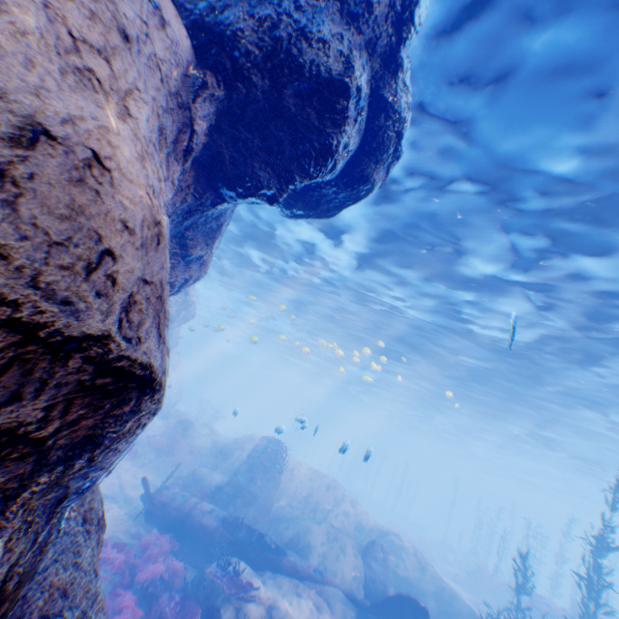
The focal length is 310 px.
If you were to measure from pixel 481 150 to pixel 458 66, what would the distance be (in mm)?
2032

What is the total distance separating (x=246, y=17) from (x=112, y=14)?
1956mm

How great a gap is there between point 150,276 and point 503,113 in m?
8.18

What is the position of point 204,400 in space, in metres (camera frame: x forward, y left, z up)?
(51.09, 17.32, -15.09)

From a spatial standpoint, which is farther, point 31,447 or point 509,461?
point 509,461

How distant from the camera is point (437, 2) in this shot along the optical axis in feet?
18.7

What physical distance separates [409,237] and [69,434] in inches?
456

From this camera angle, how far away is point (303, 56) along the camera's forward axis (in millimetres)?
3584

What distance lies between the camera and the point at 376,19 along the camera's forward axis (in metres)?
3.94

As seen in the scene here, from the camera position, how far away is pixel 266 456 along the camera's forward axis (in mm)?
16781

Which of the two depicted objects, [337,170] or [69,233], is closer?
[69,233]

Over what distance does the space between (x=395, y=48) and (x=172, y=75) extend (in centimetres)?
316

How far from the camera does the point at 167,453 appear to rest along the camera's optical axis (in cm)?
1845

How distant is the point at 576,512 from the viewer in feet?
167

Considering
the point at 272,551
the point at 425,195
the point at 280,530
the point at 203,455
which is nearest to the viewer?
the point at 425,195

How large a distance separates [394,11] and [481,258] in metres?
8.69

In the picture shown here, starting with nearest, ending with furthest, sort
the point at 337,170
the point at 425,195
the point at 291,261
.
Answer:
the point at 337,170, the point at 425,195, the point at 291,261

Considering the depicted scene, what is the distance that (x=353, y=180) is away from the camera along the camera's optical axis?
5.44 meters

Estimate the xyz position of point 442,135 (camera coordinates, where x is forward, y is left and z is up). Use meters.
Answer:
(7.77, -3.34, 4.36)

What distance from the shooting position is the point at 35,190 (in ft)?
4.23

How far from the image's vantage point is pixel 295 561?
10961 millimetres

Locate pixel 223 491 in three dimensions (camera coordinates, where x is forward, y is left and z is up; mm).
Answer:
(14188, 3924, -8357)

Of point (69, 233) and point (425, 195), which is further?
point (425, 195)
